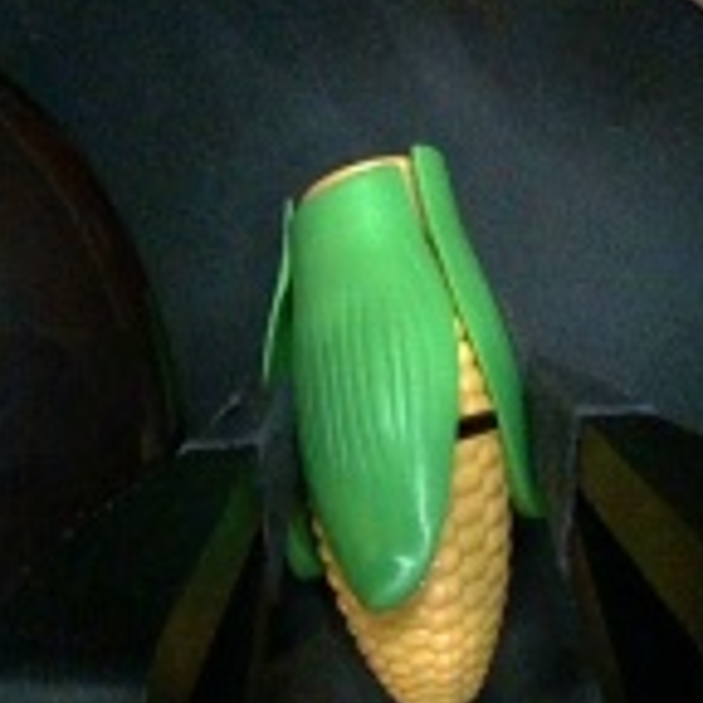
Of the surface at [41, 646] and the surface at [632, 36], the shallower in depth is the surface at [41, 646].
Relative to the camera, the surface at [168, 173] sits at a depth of 16.5 centimetres.
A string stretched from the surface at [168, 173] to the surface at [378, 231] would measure 5.4 centimetres.
